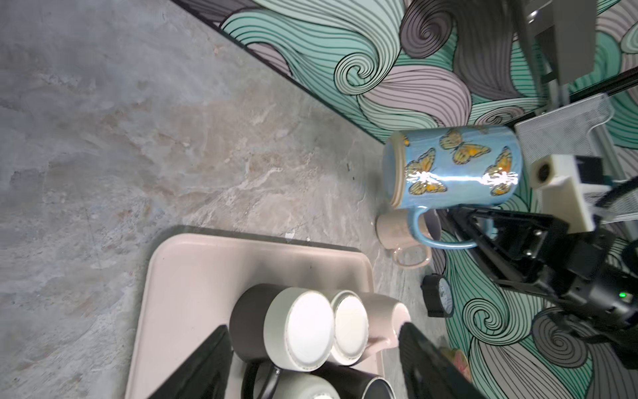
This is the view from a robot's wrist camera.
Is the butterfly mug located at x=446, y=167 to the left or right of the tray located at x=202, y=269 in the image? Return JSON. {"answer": "right"}
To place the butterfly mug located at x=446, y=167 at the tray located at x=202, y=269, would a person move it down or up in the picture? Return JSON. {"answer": "down"}
